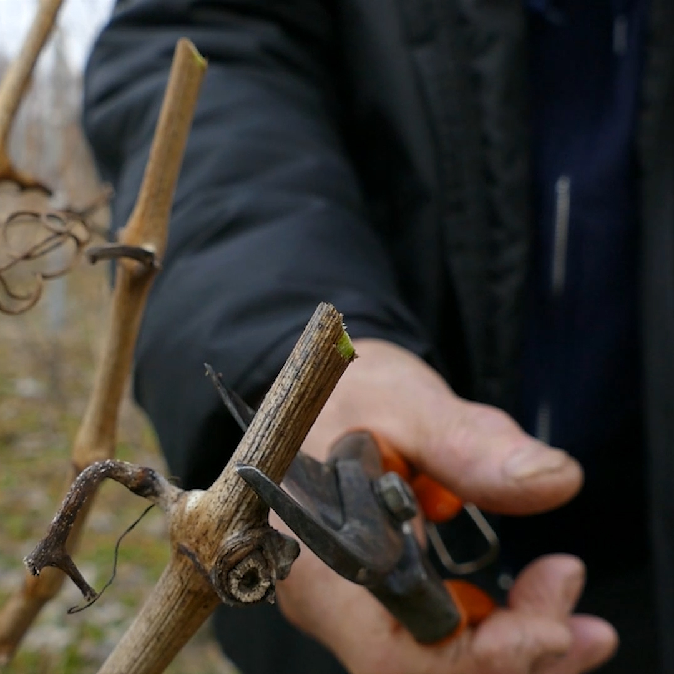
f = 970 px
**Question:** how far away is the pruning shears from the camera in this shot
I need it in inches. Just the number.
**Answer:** 12.5

